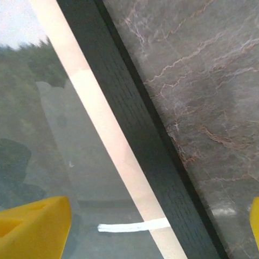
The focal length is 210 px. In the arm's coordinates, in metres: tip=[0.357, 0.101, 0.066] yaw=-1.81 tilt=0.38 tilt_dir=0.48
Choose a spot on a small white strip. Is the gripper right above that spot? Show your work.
Small white strip: at (134, 226)
Where the gripper would land: (178, 172)
Error right in the picture: about -0.033 m
Error up in the picture: about -0.048 m
Picture right, in the arm's axes = (cos(yaw), sin(yaw)) = (cos(-1.81), sin(-1.81)) = (-0.237, -0.972)
Picture up, in the arm's axes = (-sin(yaw), cos(yaw)) = (0.972, -0.237)
Move = error right * picture right + error up * picture up = -0.033 * (-0.237, -0.972) + (-0.048) * (0.972, -0.237) = (-0.039, 0.043) m
Goal = tip + move = (0.357, 0.101) + (-0.039, 0.043) = (0.318, 0.144) m
Length of the move = sqrt((-0.039)^2 + 0.043^2) = 0.058 m
Lined up (within 0.02 m)? 0.058 >= 0.02, so no
